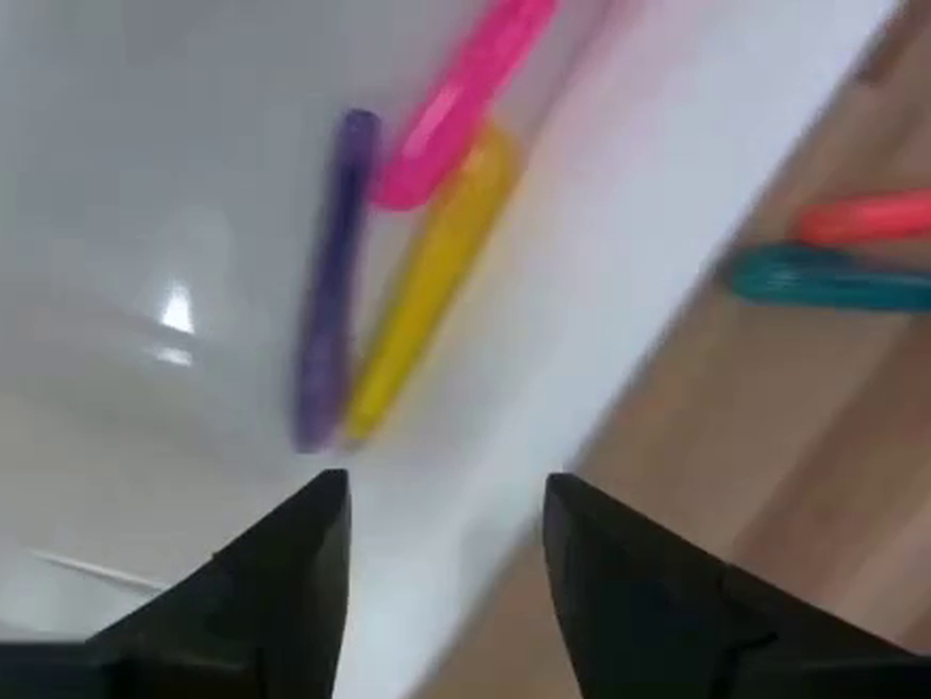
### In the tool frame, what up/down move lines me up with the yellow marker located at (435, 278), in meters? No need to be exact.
0.02 m up

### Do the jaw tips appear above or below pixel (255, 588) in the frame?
Above

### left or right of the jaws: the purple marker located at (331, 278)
Left

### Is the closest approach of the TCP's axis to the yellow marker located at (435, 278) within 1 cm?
No

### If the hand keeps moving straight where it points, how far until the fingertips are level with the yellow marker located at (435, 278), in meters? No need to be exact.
Approx. 0.08 m

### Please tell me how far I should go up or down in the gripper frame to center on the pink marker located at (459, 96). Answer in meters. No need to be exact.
0.06 m up

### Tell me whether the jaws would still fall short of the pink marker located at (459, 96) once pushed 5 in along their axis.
No

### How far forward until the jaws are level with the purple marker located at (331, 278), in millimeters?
Approx. 83 mm

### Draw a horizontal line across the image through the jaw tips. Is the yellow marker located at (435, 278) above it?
Yes

